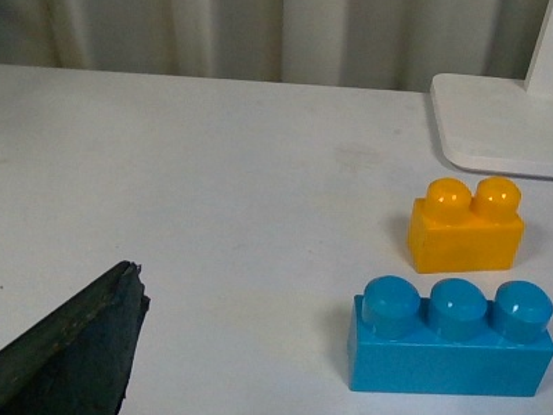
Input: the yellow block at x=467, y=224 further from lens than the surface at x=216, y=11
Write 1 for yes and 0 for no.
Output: 0
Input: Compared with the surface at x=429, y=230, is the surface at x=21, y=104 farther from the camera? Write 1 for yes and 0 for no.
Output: 1
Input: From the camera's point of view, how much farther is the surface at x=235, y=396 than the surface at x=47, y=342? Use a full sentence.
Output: The offset in depth of the surface at x=235, y=396 relative to the surface at x=47, y=342 is 20.5 centimetres.
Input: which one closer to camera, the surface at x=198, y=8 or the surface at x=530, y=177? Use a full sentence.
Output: Of the surface at x=198, y=8 and the surface at x=530, y=177, the one in front from the camera's view is the surface at x=530, y=177.
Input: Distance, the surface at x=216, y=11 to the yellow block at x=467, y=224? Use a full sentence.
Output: The actual distance between the surface at x=216, y=11 and the yellow block at x=467, y=224 is close to 38.8 centimetres.
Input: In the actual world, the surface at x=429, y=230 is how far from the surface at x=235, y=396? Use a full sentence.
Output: Measured point to point, the surface at x=429, y=230 and the surface at x=235, y=396 are 14.8 centimetres apart.
